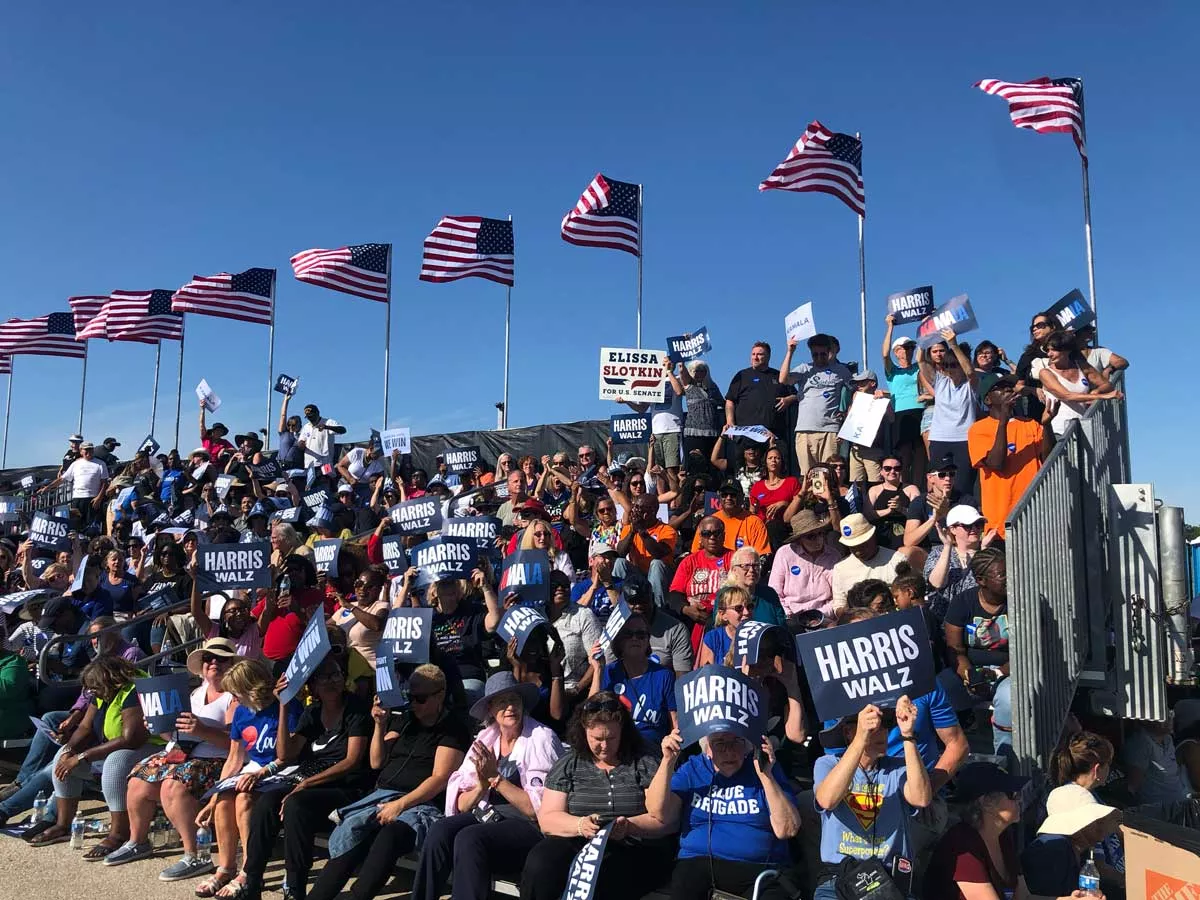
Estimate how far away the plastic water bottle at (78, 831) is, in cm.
768.0
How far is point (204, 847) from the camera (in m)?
6.926
